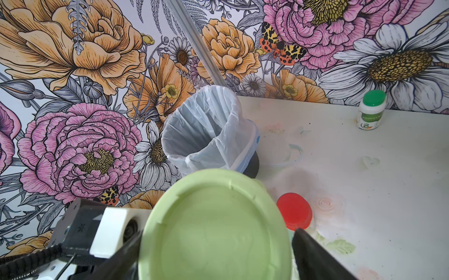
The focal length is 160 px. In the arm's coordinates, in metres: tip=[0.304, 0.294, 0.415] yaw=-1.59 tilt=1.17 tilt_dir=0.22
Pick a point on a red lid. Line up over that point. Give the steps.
Red lid: pixel (295, 209)
Spot straight below the gripper: (302, 265)
Offset right in the picture ≈ 0.024 m, ignoring height (the point only appears left of the landing spot because of the viewpoint)
Offset up in the picture ≈ 0.085 m
Picture right, in the arm's axes = (cos(yaw), sin(yaw)) = (cos(-1.59), sin(-1.59)) = (-0.019, -1.000)
Picture up, in the arm's axes = (-sin(yaw), cos(yaw)) = (1.000, -0.019)
Move = offset right × picture right + offset up × picture up = 0.024 × (-0.019, -1.000) + 0.085 × (1.000, -0.019) = (0.085, -0.026) m
Goal = tip + move = (0.304, 0.294) + (0.085, -0.026) = (0.389, 0.268) m
Length of the move = √(0.085² + (-0.026)²) = 0.089 m
Lined up before the move (within 0.02 m)? 0.089 ≥ 0.02, so no
